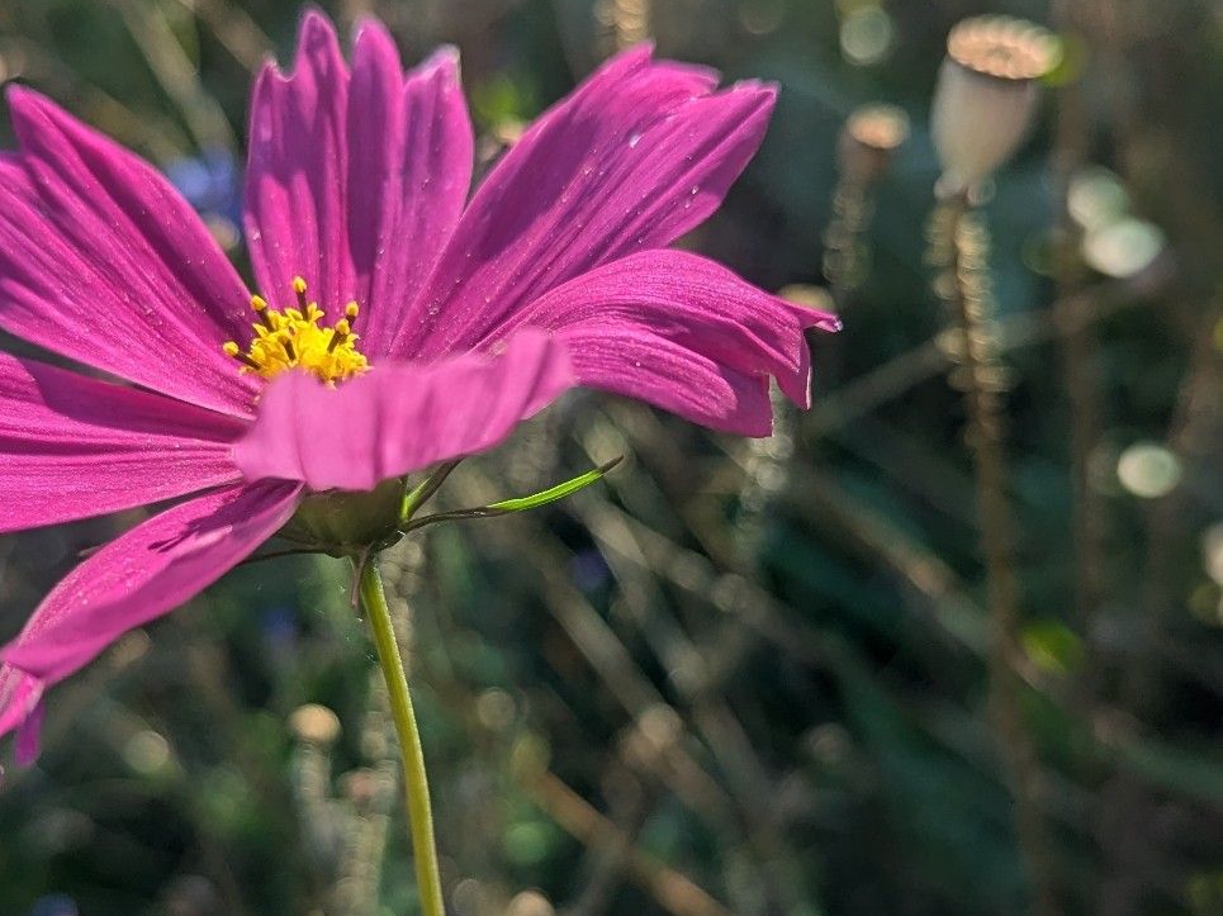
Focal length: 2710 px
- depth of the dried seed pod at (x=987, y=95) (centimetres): 23
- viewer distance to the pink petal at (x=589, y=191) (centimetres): 21
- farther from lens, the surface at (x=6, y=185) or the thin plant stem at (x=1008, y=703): thin plant stem at (x=1008, y=703)
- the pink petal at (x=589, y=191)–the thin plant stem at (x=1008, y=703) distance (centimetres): 9
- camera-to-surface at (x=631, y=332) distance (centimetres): 19
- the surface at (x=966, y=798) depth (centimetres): 36
